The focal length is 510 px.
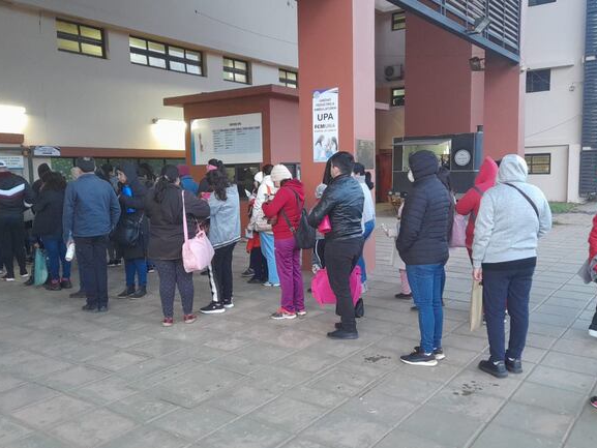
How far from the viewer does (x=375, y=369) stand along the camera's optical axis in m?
4.06

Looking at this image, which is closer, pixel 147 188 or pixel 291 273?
pixel 291 273

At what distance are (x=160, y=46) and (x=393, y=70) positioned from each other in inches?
424

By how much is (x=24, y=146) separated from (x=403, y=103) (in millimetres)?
15591

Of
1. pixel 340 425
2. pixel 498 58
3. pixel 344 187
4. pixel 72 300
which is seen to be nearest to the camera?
pixel 340 425

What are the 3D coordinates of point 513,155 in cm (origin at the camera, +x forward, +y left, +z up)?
(392, -161, 51)

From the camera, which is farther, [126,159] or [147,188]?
[126,159]

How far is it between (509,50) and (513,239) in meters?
8.92

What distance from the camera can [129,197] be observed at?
20.4 ft

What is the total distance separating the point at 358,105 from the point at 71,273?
5135mm

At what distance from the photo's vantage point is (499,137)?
12.1m

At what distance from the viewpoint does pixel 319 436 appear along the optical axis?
10.0ft

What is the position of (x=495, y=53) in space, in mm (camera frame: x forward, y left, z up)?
(10670, -4012, 3493)

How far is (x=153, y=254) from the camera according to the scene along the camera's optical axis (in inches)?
201

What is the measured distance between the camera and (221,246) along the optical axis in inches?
222

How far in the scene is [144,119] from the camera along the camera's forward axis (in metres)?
14.8

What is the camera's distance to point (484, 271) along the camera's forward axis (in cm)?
388

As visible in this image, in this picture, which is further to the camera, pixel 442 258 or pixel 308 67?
pixel 308 67

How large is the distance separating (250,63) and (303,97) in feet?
37.7

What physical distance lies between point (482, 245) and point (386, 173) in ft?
64.2

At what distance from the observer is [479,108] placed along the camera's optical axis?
43.2ft

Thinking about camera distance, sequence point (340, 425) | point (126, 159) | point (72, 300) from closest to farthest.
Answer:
point (340, 425) < point (72, 300) < point (126, 159)

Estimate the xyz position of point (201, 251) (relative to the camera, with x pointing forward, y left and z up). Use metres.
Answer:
(5.06, 0.97, -0.28)
